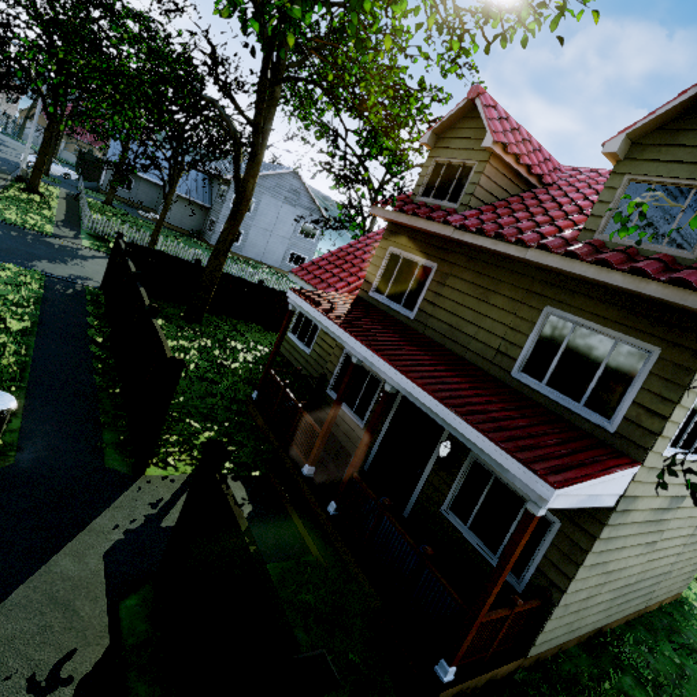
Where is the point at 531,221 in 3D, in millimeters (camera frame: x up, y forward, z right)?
(2515, 8434, 3630)

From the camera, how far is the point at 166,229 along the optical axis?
39444 mm

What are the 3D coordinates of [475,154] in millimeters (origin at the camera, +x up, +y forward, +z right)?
(4434, 9782, 2919)

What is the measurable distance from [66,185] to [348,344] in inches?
1702

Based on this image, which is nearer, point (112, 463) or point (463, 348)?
point (112, 463)

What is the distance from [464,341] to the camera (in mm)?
8946

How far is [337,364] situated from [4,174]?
115 ft

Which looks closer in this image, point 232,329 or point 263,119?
point 263,119

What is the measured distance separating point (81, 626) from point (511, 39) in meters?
8.64

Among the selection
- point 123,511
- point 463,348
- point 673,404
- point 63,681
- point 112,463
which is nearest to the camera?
point 63,681

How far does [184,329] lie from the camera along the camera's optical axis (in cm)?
1651

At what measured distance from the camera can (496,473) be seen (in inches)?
306

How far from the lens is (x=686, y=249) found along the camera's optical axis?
6.14 meters

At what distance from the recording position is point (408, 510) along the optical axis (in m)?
9.19

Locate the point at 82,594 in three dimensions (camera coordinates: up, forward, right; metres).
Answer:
(-2.99, 5.53, -3.21)

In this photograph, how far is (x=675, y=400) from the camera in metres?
5.84

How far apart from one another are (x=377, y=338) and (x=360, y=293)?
3689mm

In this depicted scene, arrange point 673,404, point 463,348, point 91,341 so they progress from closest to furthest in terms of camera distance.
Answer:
1. point 673,404
2. point 463,348
3. point 91,341

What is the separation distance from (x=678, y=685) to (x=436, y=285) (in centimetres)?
905

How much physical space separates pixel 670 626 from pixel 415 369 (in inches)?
358

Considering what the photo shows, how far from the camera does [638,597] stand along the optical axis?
9065mm

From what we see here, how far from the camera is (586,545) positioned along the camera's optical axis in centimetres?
637

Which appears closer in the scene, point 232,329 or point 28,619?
point 28,619
